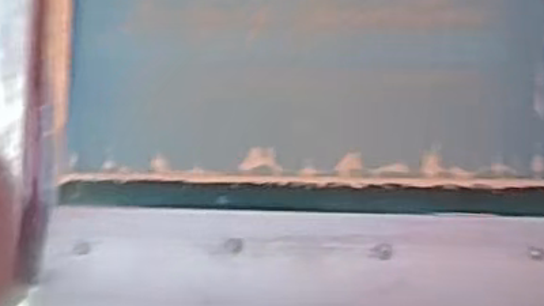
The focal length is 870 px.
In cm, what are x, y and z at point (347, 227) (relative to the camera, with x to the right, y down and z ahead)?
(5.0, 5.0, 58.1)

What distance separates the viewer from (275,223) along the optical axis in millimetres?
586

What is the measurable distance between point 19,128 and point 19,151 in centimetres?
1.6

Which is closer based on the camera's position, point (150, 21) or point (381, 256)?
point (381, 256)

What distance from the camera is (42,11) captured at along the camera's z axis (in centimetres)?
62.9

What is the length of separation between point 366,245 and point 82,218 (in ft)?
0.63

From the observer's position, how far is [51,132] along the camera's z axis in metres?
0.62

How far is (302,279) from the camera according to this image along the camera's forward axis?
0.56 m

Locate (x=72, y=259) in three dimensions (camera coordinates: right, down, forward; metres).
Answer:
(-0.131, 0.070, 0.568)

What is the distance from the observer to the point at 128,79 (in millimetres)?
624

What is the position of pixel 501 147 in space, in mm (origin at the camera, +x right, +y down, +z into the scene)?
(161, -4, 619)

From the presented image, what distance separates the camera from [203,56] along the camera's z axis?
628 mm

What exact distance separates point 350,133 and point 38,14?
24.2 centimetres

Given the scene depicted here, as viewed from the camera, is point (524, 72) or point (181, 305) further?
point (524, 72)

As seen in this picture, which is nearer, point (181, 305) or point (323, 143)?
point (181, 305)

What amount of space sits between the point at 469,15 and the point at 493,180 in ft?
0.40

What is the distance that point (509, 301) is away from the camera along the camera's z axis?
0.56 m

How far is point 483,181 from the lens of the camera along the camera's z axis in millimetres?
604

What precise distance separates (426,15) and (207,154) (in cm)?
18.8

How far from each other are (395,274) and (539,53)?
0.638ft

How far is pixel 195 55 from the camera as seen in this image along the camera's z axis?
2.059ft
